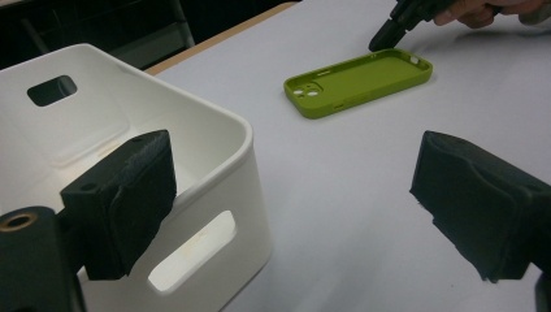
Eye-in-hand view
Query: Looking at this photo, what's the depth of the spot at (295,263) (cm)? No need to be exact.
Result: 17
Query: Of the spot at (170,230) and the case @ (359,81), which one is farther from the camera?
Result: case @ (359,81)
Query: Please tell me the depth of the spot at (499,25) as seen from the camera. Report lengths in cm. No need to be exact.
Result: 39
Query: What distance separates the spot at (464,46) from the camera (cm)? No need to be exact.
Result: 36
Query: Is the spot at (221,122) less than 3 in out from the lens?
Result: No.
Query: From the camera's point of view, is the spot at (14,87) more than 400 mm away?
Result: No.
